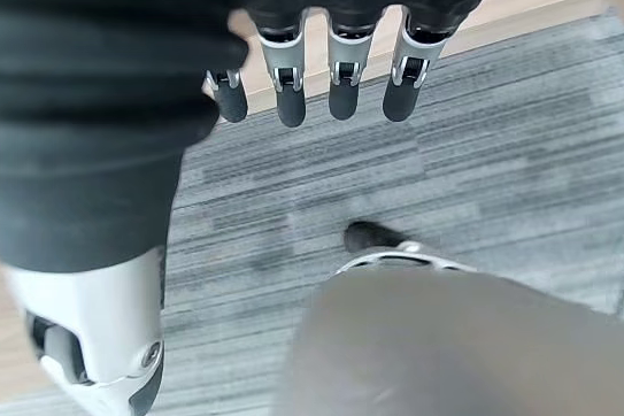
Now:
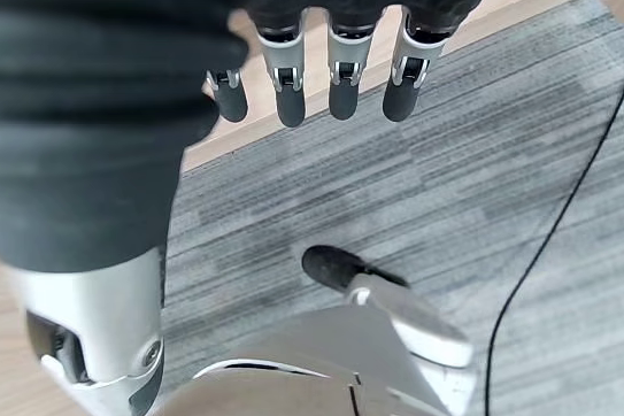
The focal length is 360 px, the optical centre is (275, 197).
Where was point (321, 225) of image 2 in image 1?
[320, 199]
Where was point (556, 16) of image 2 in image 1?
[576, 29]
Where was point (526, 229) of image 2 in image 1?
[517, 229]
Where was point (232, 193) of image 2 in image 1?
[238, 158]
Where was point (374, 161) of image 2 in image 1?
[379, 145]
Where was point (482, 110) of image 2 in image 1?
[491, 110]
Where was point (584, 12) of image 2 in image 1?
[604, 28]
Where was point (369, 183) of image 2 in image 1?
[372, 165]
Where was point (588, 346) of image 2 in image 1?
hidden
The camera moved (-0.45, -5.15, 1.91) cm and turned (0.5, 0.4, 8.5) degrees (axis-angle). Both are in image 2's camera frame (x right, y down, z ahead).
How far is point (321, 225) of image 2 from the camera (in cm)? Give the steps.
Same point in image 1: (320, 199)
Lens distortion: small
With the camera's turn undone = (320, 199) rotated by (-0.5, -0.4, -8.5) degrees = (317, 196)
Shift in y = 196 - 225 = -29 px
Pixels from centre = 196 - 197 = -1 px
Depth = (focal length × move down - pixels from centre × move ahead) / shift = (360 × (-5.15) - (-1) × 1.91) / (-29) = (-1854 - (-1.91)) / (-29) = -1852.09 / (-29) = 63.9 cm
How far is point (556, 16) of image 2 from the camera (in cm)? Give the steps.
Same point in image 1: (576, 29)
Lens distortion: small
With the camera's turn undone = (576, 29) rotated by (-0.5, -0.4, -8.5) degrees = (543, -8)
Shift in y = -8 - 16 = -24 px
Pixels from centre = -8 - 197 = -205 px
Depth = (focal length × move down - pixels from centre × move ahead) / shift = (360 × (-5.15) - (-205) × 1.91) / (-24) = (-1854 - (-391.55)) / (-24) = -1462.45 / (-24) = 60.9 cm
